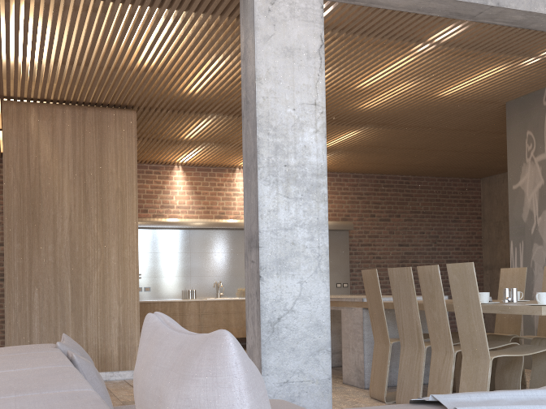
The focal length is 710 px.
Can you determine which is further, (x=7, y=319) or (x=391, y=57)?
(x=7, y=319)

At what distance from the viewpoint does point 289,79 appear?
512 cm

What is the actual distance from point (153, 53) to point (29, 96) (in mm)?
2187

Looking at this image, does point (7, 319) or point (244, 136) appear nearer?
point (244, 136)

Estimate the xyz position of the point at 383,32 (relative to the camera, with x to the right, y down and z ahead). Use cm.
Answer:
(98, -150, 639)

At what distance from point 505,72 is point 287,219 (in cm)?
381

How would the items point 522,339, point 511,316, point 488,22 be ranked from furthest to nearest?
point 522,339
point 511,316
point 488,22

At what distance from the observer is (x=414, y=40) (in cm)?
658

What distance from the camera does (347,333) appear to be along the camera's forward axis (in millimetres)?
7364

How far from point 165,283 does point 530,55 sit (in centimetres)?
725

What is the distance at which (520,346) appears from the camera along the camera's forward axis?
5.15 metres

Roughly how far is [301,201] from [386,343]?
1.92 m

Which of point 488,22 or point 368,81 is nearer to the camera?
point 488,22

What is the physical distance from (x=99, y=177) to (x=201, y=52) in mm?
2346

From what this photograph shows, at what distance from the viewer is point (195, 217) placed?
1288 centimetres

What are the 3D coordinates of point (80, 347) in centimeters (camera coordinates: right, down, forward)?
(-88, 66, 325)

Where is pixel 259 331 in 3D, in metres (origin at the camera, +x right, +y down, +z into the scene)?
(-0.09, 0.88, 4.85)

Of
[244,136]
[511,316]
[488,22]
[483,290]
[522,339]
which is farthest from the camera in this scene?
[483,290]

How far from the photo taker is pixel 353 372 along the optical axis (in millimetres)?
7212

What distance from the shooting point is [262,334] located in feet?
15.9

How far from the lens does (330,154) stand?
39.6 feet

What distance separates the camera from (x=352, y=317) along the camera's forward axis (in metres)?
7.27

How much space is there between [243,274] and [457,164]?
14.7ft
